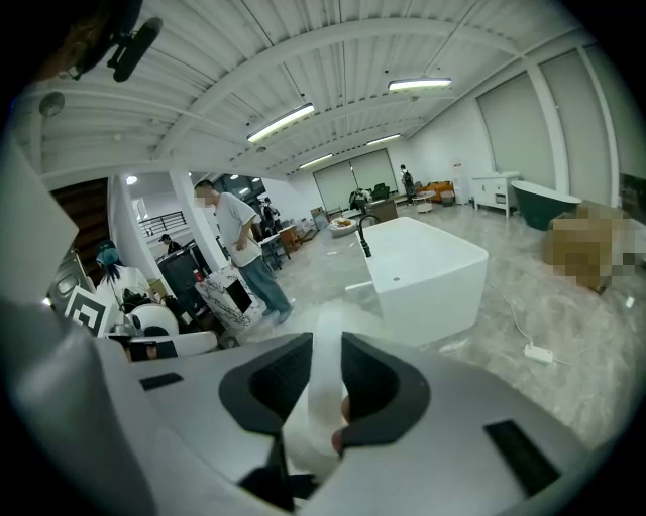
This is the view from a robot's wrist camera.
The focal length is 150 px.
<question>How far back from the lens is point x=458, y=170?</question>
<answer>2.95 m.</answer>
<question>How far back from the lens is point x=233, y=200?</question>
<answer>1.31 m.</answer>
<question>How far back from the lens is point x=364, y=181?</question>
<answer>5.66 m.</answer>
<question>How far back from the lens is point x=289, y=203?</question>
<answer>6.29 m.</answer>
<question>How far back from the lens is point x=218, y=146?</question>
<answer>2.10 m.</answer>
